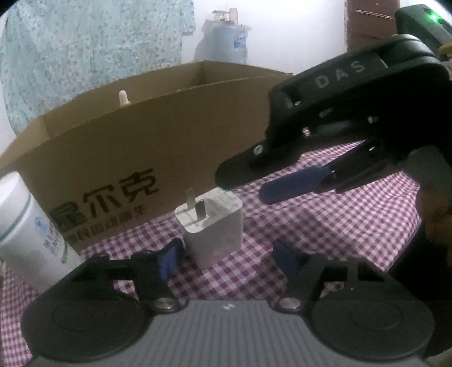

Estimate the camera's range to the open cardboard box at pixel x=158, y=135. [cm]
Approximately 15.2 centimeters.
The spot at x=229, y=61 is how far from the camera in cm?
The camera is 124.4 centimeters from the spot at x=229, y=61.
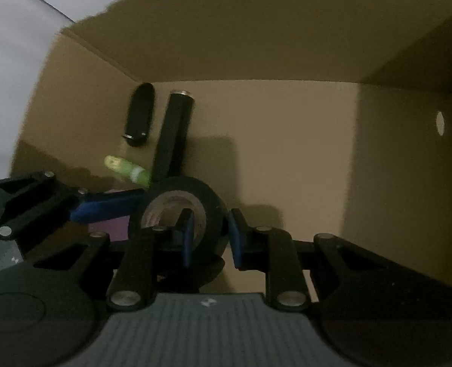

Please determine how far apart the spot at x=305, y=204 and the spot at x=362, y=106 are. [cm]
It's about 8.8 centimeters.
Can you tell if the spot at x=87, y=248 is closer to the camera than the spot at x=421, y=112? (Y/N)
Y.
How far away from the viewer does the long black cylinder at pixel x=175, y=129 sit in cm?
25.1 centimeters.
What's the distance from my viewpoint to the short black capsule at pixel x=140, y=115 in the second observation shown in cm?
Roughly 28.9 centimeters.
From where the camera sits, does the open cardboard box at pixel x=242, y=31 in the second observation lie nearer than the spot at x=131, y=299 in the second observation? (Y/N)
N.
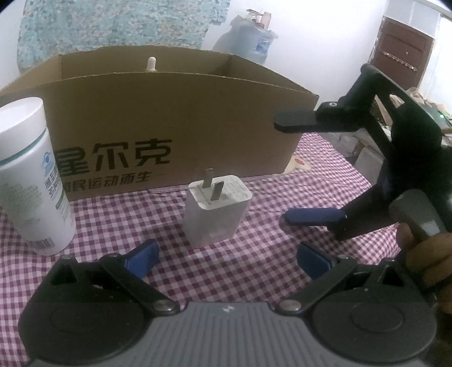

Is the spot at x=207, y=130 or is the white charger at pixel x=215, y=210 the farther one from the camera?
It would be the spot at x=207, y=130.
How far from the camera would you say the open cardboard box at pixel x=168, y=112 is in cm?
Its depth is about 15.3 centimeters.
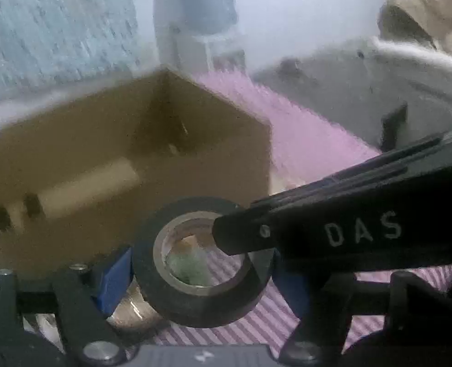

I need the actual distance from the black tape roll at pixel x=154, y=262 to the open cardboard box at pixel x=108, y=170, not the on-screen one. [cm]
Just about 35.5 centimeters.
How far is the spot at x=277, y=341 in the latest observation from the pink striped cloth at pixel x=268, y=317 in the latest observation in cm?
Close to 2.3 centimeters.
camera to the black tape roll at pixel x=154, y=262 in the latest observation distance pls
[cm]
12.8 centimeters from the camera.
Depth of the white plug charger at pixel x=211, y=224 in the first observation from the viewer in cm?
The camera is 13.3 centimeters from the white plug charger at pixel x=211, y=224 in the first observation.
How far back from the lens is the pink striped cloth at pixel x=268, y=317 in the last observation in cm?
That's 26.2 centimeters.
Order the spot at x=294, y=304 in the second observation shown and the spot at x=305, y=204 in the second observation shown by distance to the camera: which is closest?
the spot at x=294, y=304 in the second observation shown
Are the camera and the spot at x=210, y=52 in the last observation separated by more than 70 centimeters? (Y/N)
Y.
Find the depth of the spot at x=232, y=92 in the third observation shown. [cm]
Looks like 16.4 centimeters.
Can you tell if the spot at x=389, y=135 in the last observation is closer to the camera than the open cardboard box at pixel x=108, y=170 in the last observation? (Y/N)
N.
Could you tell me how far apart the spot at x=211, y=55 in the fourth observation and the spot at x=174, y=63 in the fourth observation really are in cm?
Roughly 24.8 centimeters in a straight line.
